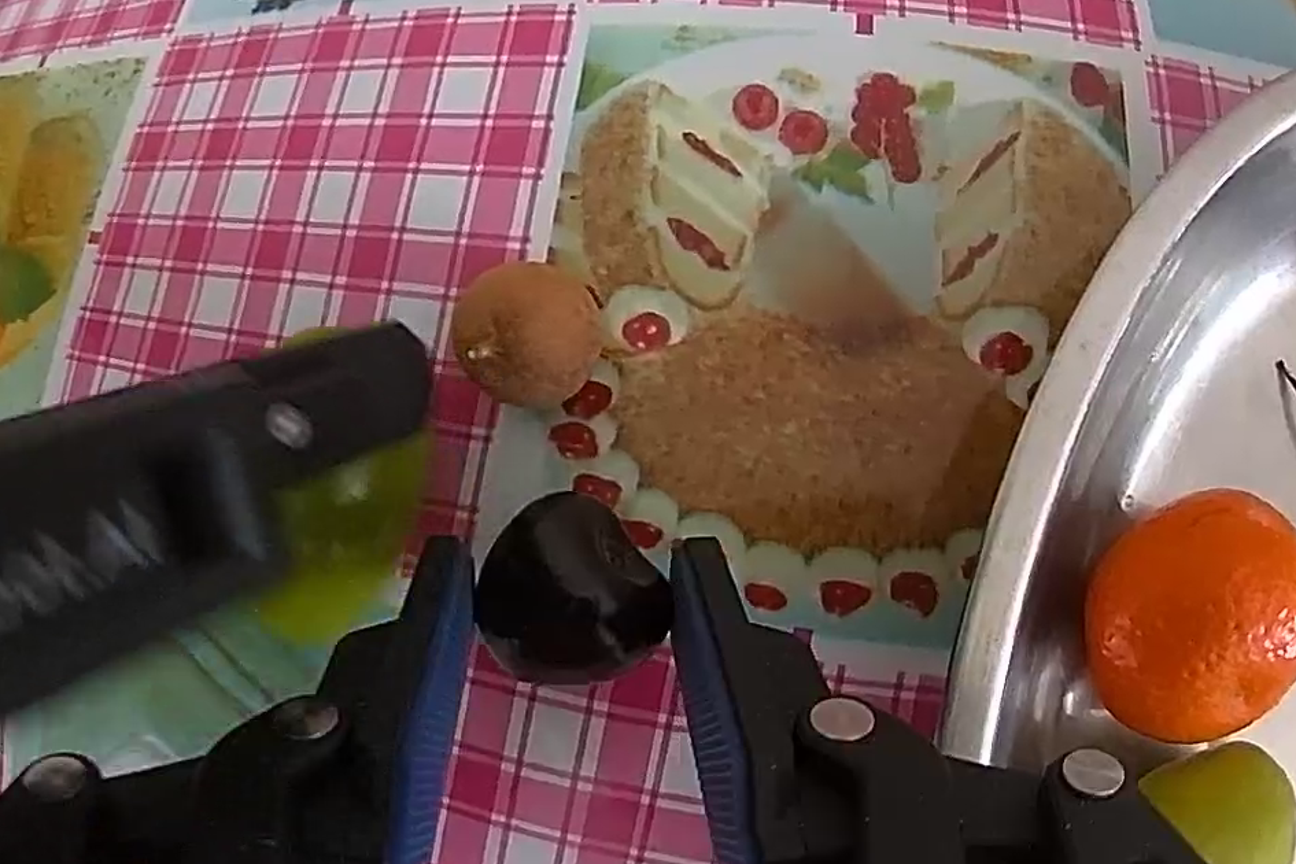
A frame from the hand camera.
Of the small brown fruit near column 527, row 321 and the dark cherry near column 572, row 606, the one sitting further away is the small brown fruit.
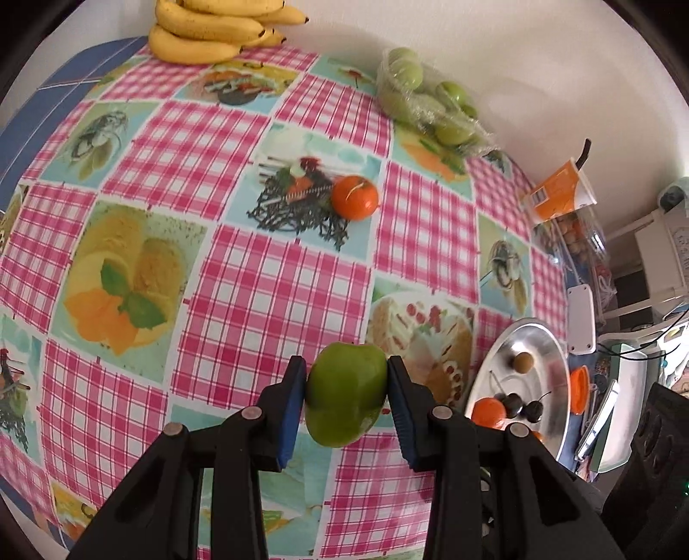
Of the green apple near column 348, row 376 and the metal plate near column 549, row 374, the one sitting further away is the metal plate.
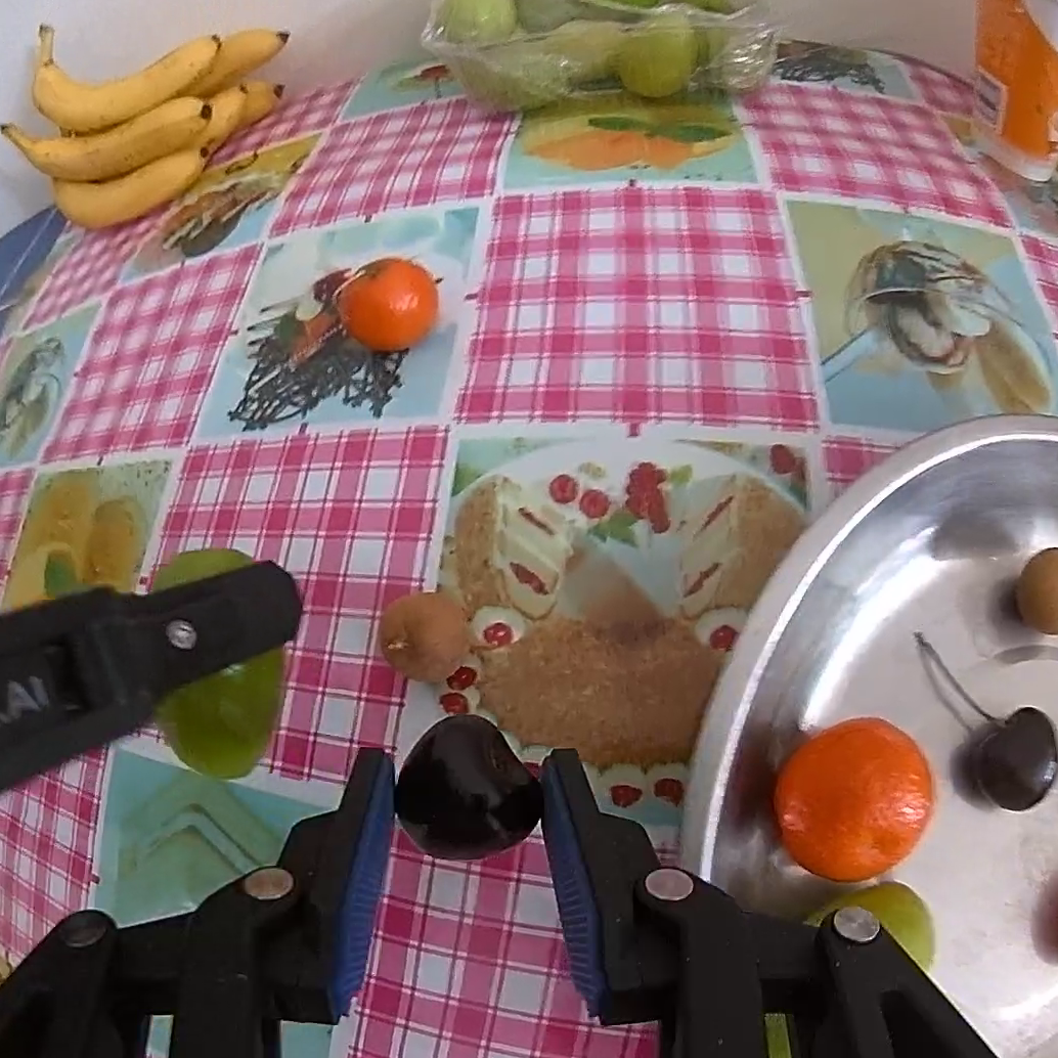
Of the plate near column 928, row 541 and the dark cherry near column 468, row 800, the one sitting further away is the plate.
